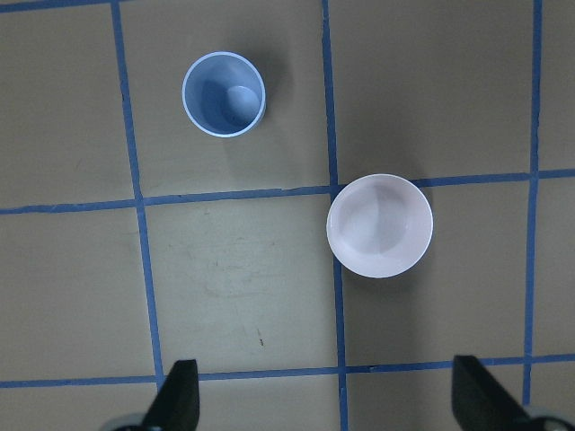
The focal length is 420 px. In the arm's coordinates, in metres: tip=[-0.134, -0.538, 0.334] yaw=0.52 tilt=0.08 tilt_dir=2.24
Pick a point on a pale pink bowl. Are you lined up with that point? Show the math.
Pale pink bowl: at (379, 224)
Where the gripper would land: (306, 255)
Offset right in the picture ≈ 0.085 m
Offset up in the picture ≈ 0.036 m
Picture right, in the arm's axes = (cos(yaw), sin(yaw)) = (cos(0.52), sin(0.52)) = (0.868, 0.497)
Picture up, in the arm's axes = (-sin(yaw), cos(yaw)) = (-0.497, 0.868)
Move = offset right * picture right + offset up * picture up = 0.085 * (0.868, 0.497) + 0.036 * (-0.497, 0.868) = (0.056, 0.073) m
New position = tip + move = (-0.134, -0.538) + (0.056, 0.073) = (-0.078, -0.465) m
Length of the move = sqrt(0.056^2 + 0.073^2) = 0.092 m
Lined up (within 0.02 m)? 0.092 >= 0.02, so no
